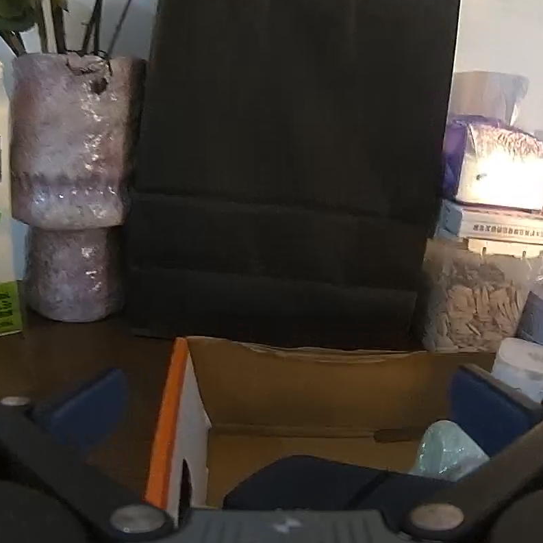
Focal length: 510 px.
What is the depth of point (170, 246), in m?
0.437
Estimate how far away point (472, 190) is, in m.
0.414
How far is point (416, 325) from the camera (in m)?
0.494
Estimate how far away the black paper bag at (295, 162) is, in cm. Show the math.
Actual size ≈ 26.1 cm
Opposite edges: (136, 142), (441, 181)
Size in pixels = √((441 - 136)² + (181 - 142)²) = 307 px
Distance from the camera = focal length × actual size / size in pixels = 510 × 26.1 / 307 = 43.4 cm
